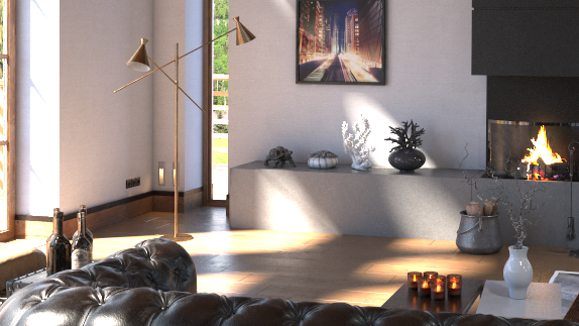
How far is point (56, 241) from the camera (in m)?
3.895
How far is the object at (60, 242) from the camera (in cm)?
385.8
